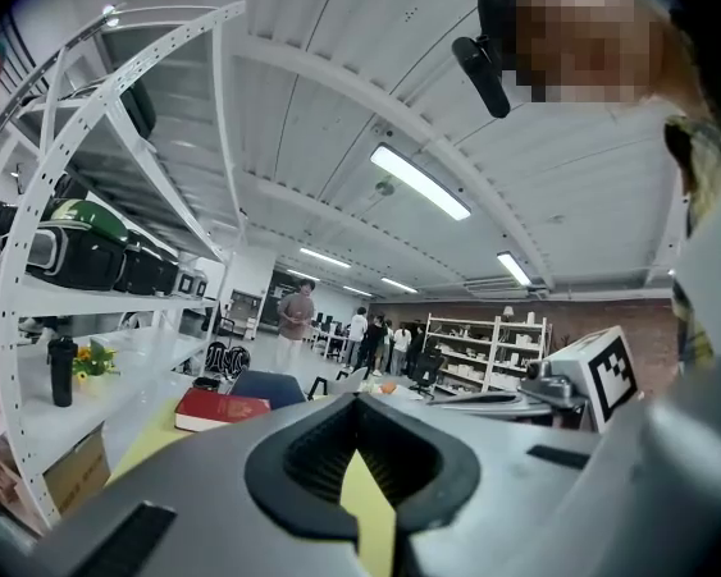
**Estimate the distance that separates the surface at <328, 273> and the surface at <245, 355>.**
Around 11.1 ft.

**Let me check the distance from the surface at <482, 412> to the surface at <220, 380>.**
Around 9.6 ft.

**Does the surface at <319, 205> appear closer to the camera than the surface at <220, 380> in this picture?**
Nope.

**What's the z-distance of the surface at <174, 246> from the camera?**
Around 4.7 ft.

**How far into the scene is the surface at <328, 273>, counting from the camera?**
Around 17.8 ft.

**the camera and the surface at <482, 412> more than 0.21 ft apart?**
Yep.

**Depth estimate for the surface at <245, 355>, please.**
Around 8.0 ft.

